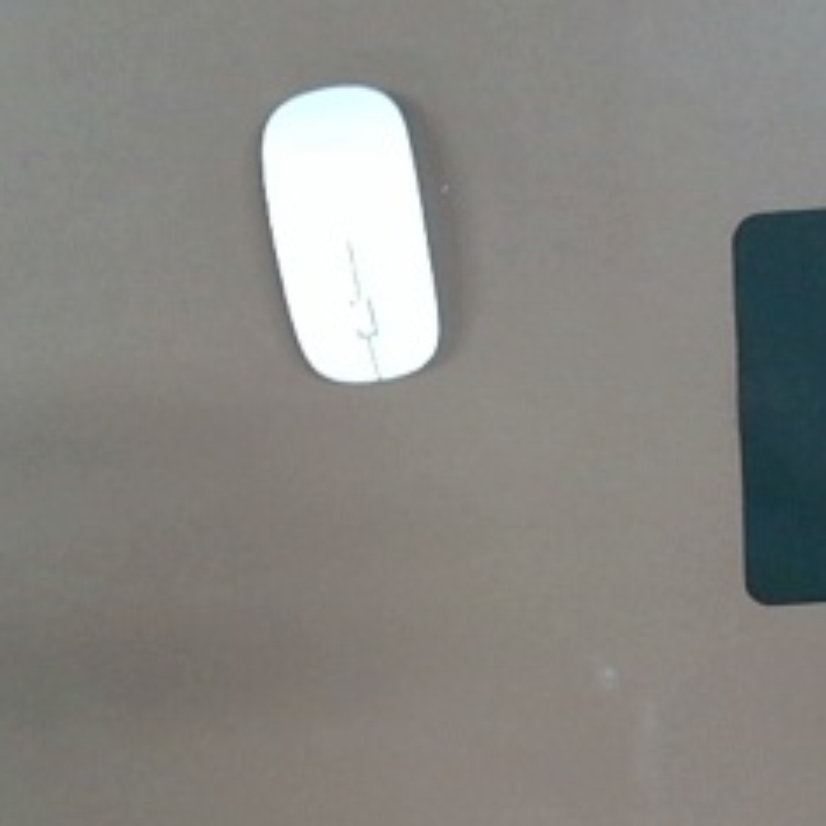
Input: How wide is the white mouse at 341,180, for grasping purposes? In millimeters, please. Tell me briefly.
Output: About 59 mm, judging by the image.
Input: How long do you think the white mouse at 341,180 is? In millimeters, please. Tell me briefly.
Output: Somewhere around 112 mm.
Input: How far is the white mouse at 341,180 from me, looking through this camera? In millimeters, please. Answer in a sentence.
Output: It's about 513 mm away.
